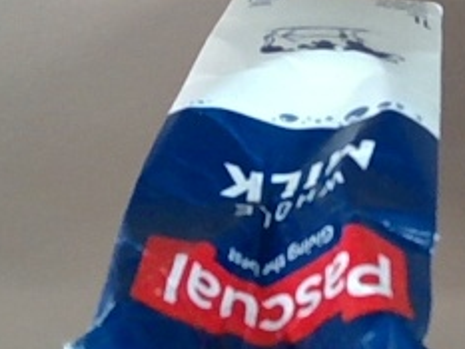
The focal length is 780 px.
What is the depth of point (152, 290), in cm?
12.7
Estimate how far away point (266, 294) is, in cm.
13.3
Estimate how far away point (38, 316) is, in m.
0.393
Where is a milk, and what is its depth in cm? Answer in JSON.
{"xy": [294, 228], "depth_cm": 14.2}
